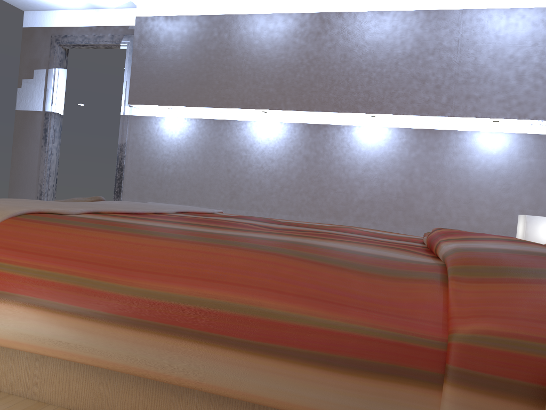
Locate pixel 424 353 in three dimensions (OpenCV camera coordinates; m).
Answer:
(0.31, 0.31, 0.97)

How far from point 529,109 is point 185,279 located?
10.8 feet

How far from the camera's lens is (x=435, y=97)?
12.1ft

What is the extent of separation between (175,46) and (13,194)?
8.10 ft

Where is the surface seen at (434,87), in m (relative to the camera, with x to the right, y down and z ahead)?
(1.27, -0.92, 3.70)

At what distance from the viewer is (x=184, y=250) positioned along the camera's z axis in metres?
1.22

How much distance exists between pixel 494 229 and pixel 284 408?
10.6 ft

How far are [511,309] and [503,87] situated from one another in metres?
3.12

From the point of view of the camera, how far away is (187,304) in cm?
111

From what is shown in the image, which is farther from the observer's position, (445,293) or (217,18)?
(217,18)

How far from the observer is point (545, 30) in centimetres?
348

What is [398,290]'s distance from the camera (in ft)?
3.51

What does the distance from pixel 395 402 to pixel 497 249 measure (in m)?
0.45

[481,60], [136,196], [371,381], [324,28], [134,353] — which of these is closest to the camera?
[371,381]

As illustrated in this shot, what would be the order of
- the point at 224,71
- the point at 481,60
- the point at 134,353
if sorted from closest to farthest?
1. the point at 134,353
2. the point at 481,60
3. the point at 224,71

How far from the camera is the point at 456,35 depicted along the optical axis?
3.66 m

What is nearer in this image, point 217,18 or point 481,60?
point 481,60

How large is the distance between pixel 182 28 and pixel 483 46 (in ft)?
8.46

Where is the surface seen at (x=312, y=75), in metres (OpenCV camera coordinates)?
(0.33, -1.09, 3.98)

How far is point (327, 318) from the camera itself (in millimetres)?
1031

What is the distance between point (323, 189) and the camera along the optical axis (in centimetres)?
417

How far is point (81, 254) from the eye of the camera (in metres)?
1.26

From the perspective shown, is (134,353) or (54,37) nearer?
(134,353)
